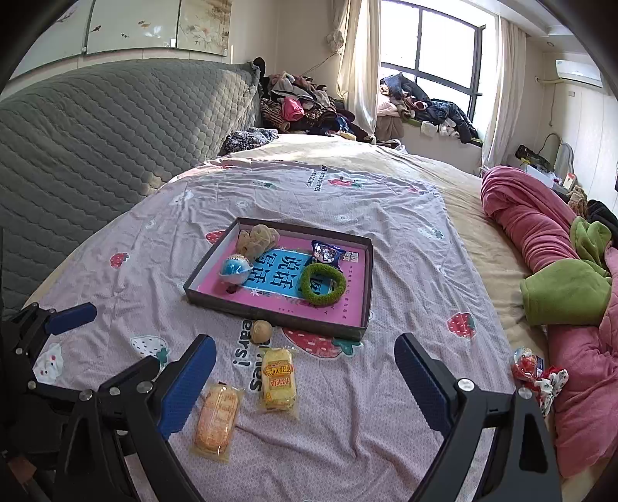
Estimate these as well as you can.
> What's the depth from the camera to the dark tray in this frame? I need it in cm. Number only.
40.6
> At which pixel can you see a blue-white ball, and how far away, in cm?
column 235, row 267, 37.2 centimetres
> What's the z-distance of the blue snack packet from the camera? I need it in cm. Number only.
44.8
